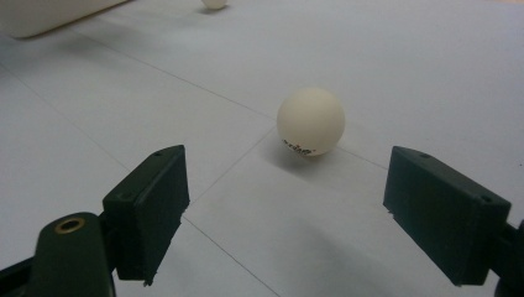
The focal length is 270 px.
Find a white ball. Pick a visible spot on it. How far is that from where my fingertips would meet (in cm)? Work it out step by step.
Where the fingertips would meet: at (282, 163), depth ≈ 11.2 cm
White ball: at (310, 118), depth ≈ 14.4 cm
Ahead = object depth - fingertip depth = 14.4 - 11.2 = 3.2 cm
Right of the fingertips ≈ 1.7 cm
Down from the fingertips ≈ -2.3 cm
Straight-line distance = √(ahead² + right² + down²) = √(3.2² + 1.7² + (-2.3)²) = 4.3 cm
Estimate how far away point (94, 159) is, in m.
0.186
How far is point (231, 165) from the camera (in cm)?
17.0
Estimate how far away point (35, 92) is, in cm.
25.4
